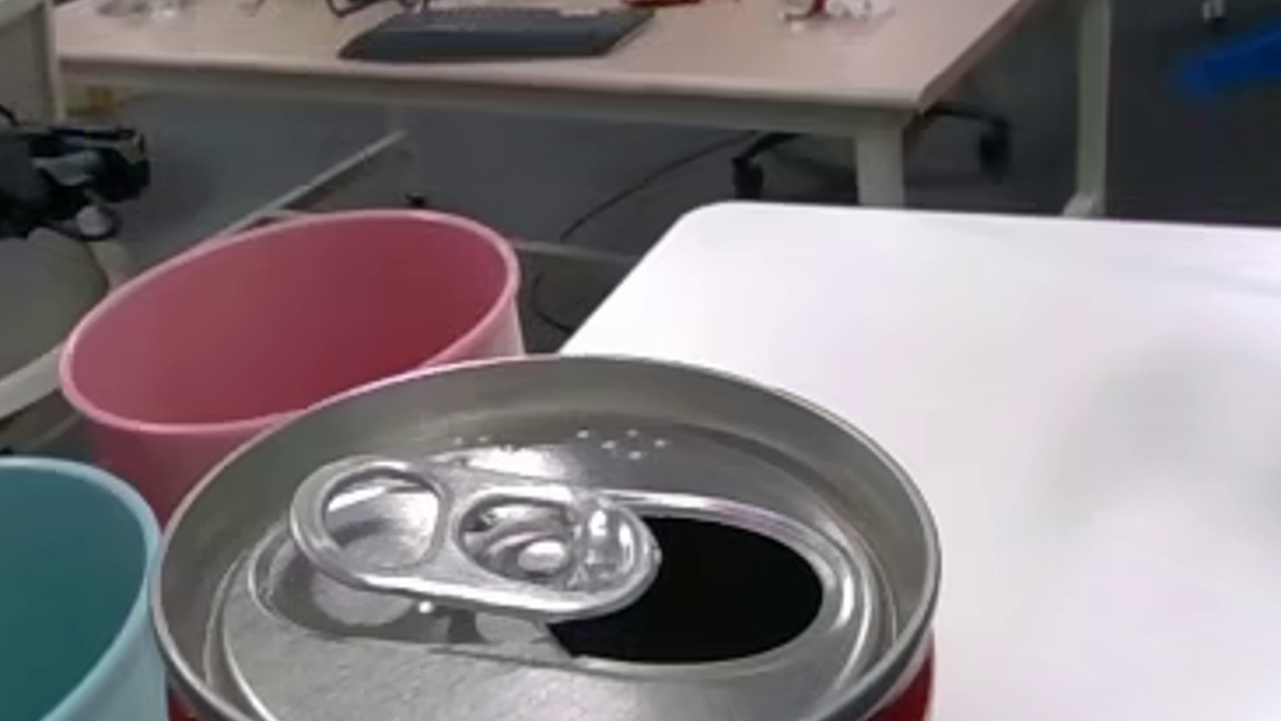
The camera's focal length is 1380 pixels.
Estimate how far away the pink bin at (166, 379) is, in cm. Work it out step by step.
True size ~ 16.1 cm
Opposite edges: (90, 424), (494, 238)
Size in pixels = sqrt((494 - 90)**2 + (424 - 238)**2) = 445 px
Depth = focal length * true size / size in pixels = 1380 * 16.1 / 445 = 49.9 cm
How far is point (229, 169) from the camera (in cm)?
394.0
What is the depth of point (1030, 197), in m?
2.993
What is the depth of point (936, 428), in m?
0.755
